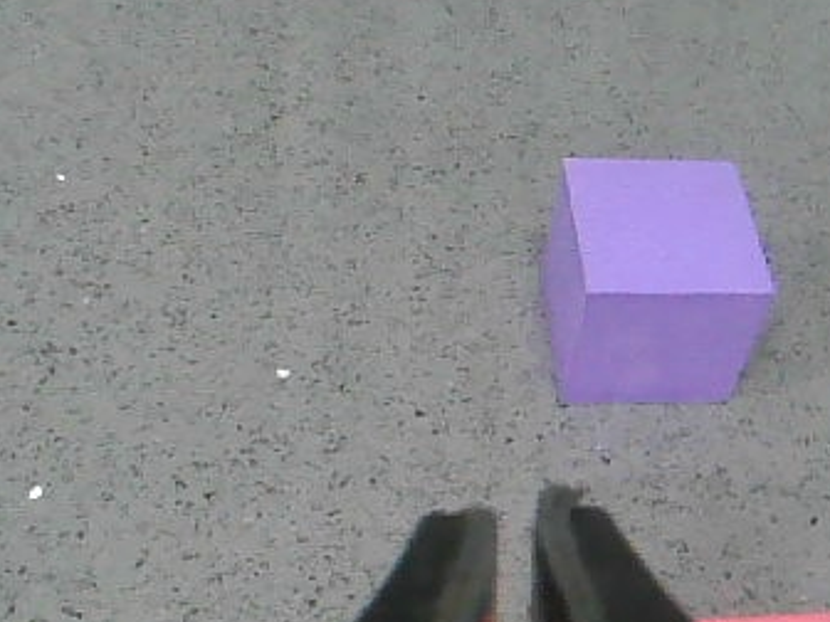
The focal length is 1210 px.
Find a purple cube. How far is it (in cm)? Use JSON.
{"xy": [655, 270], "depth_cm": 38.1}
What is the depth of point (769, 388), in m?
0.432
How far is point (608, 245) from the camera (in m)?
0.386
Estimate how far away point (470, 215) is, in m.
0.470
